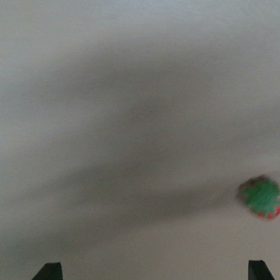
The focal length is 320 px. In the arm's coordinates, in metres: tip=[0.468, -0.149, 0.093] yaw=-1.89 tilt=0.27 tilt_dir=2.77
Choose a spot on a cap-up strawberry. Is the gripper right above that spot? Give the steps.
Cap-up strawberry: pixel (263, 198)
Where the gripper would land: (163, 180)
Offset right in the image ≈ 0.080 m
Offset up in the image ≈ -0.013 m
Image right, in the arm's axes = (cos(yaw), sin(yaw)) = (cos(-1.89), sin(-1.89)) = (-0.314, -0.949)
Image up, in the arm's axes = (-sin(yaw), cos(yaw)) = (0.949, -0.314)
Move = offset right × image right + offset up × image up = 0.080 × (-0.314, -0.949) + (-0.013) × (0.949, -0.314) = (-0.037, -0.072) m
Goal = tip + move = (0.468, -0.149) + (-0.037, -0.072) = (0.431, -0.221) m
Length of the move = √((-0.037)² + (-0.072)²) = 0.081 m
Lined up (within 0.02 m)? 0.081 ≥ 0.02, so no
